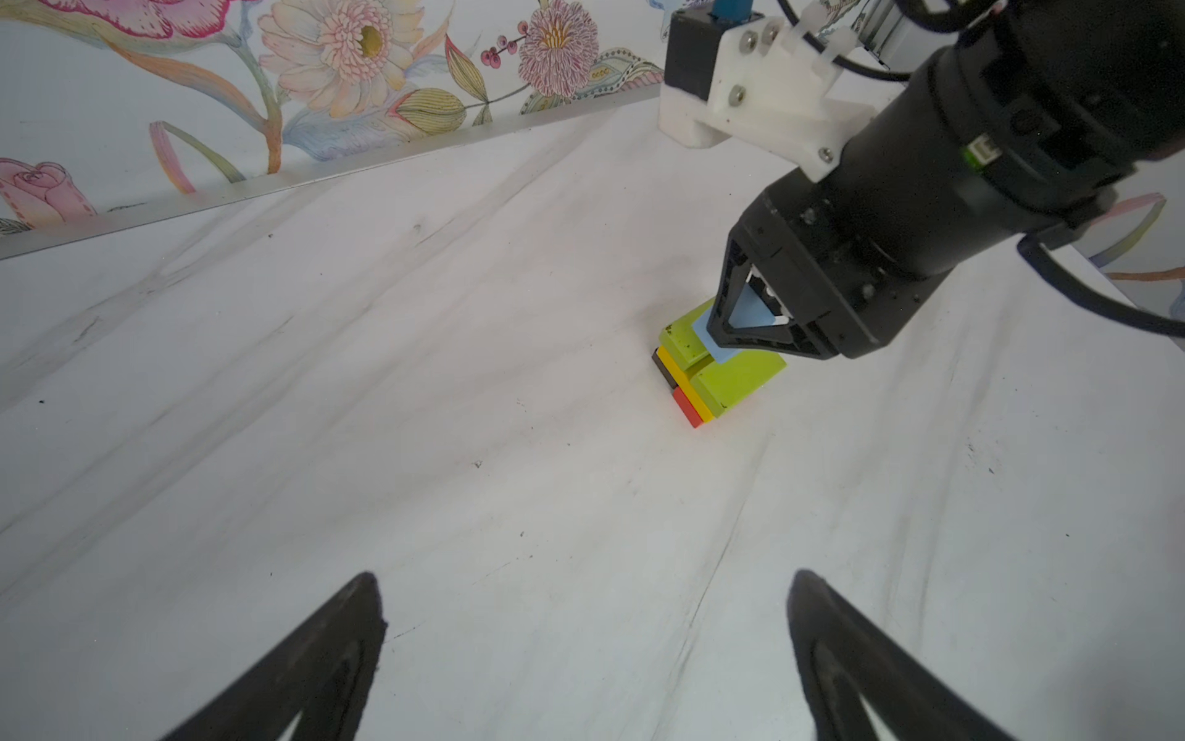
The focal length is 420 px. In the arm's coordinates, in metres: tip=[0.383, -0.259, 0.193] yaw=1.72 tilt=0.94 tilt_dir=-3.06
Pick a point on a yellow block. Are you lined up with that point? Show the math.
Yellow block: pixel (664, 356)
Spot straight below the gripper: (556, 591)
Offset right in the picture ~ 0.074 m
Offset up in the picture ~ 0.143 m
Picture right, in the arm's axes = (cos(yaw), sin(yaw)) = (cos(1.72), sin(1.72)) = (-0.149, 0.989)
Picture up, in the arm's axes = (-sin(yaw), cos(yaw)) = (-0.989, -0.149)
Move = offset right * picture right + offset up * picture up = 0.074 * (-0.149, 0.989) + 0.143 * (-0.989, -0.149) = (-0.152, 0.052) m
Target = tip + move = (0.383, -0.259) + (-0.152, 0.052) = (0.231, -0.207) m
Length of the move = sqrt((-0.152)**2 + 0.052**2) = 0.161 m
Lined up (within 0.02 m)? 0.161 >= 0.02, so no
